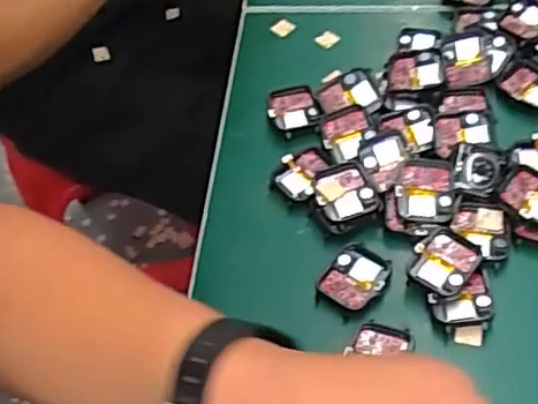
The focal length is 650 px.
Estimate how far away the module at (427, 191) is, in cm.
43.2
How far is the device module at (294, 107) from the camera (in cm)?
49.1
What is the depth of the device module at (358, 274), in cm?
41.7
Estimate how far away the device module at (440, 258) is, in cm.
41.1
